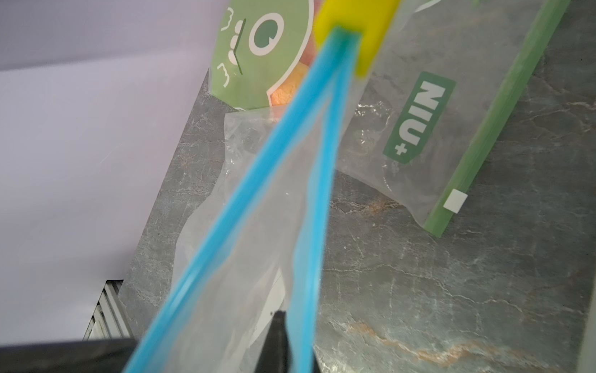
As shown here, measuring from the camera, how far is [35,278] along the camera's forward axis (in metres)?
0.402

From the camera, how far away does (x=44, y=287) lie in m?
0.415

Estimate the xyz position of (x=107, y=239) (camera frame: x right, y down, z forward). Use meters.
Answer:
(-0.387, 0.100, 0.467)

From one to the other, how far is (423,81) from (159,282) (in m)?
0.452

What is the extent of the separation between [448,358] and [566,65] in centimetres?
21.1

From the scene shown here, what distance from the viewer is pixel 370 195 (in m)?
0.237

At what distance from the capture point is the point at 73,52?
370 mm

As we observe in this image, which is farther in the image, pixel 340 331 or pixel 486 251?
pixel 340 331

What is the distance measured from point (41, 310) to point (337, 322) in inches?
22.06

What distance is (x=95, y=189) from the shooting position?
430 mm

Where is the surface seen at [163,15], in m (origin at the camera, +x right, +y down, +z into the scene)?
(-0.257, -0.303, 0.447)

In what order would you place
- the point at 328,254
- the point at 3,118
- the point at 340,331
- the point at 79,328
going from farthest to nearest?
the point at 79,328
the point at 3,118
the point at 328,254
the point at 340,331

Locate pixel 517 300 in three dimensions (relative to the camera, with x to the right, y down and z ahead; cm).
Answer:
(14.3, 7.0, 16.6)

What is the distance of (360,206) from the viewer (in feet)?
0.785

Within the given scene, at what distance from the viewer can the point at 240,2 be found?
28.6 centimetres

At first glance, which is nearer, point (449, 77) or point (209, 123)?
point (449, 77)

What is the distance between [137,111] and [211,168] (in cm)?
20.7

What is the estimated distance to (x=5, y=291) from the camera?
1.241ft

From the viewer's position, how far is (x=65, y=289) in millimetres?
440

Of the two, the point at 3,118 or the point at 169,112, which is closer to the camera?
the point at 3,118

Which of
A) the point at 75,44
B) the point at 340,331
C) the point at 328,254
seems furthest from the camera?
the point at 75,44

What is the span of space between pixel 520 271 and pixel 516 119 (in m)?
0.102

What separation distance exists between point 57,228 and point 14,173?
10.5 centimetres
